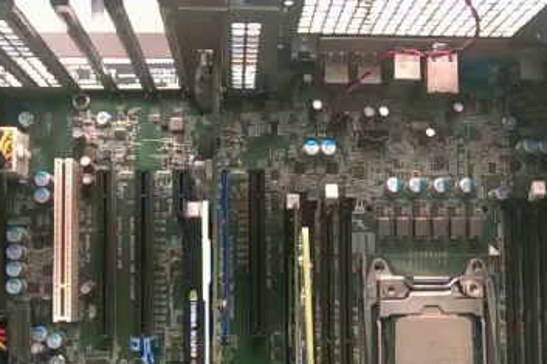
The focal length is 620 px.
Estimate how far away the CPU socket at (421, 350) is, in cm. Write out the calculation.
True size ≈ 7.4 cm
Edges: (363, 352), (494, 348)
Apparent size = √((494 − 363)² + (352 − 348)²) = 131 px
Depth = focal length × true size / apparent size = 620 × 7.4 / 131 = 35.0 cm
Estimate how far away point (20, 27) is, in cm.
25.1
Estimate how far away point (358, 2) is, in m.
0.273
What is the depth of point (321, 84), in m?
0.342
